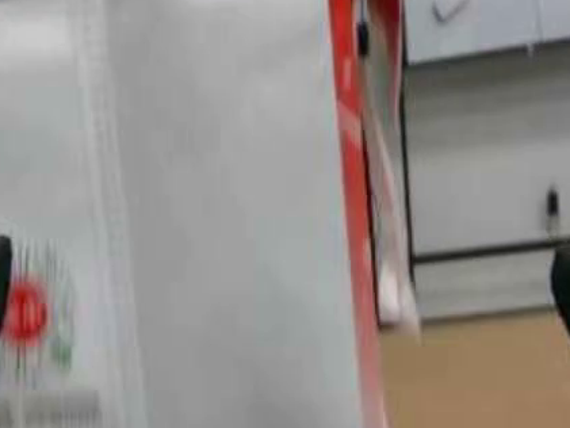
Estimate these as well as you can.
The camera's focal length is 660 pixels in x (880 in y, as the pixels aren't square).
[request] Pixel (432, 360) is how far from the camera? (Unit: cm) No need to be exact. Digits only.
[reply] 67
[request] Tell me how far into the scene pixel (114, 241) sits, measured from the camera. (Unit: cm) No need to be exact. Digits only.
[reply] 25
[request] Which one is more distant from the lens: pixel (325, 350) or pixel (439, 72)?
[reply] pixel (439, 72)
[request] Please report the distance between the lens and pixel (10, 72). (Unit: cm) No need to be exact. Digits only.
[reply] 24
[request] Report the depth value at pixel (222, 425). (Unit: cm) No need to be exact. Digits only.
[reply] 25
